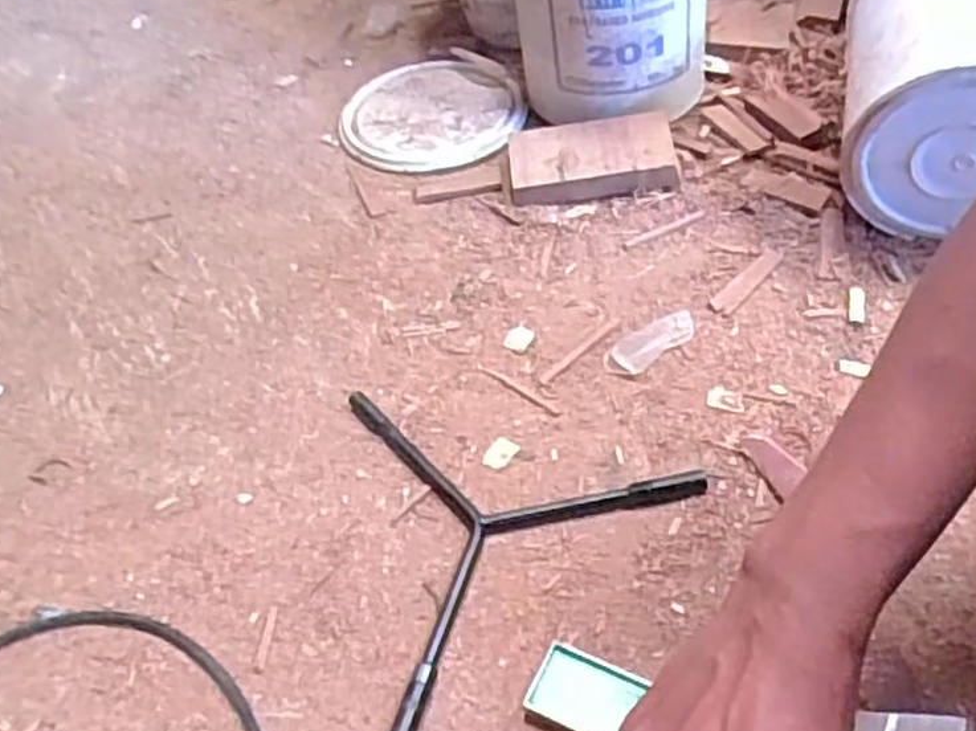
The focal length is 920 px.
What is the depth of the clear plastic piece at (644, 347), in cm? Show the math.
Endpoints: (611, 370), (691, 313)
True size ~ 7.1 cm
Size in the image = sqrt((691 - 611)**2 + (370 - 313)**2) = 98 px
Depth = focal length * true size / size in the image = 920 * 7.1 / 98 = 66.7 cm
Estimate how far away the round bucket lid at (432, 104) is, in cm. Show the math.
Endpoints: (341, 147), (520, 86)
True size ~ 18.2 cm
Size in the image = sqrt((520 - 341)**2 + (147 - 86)**2) = 189 px
Depth = focal length * true size / size in the image = 920 * 18.2 / 189 = 88.6 cm
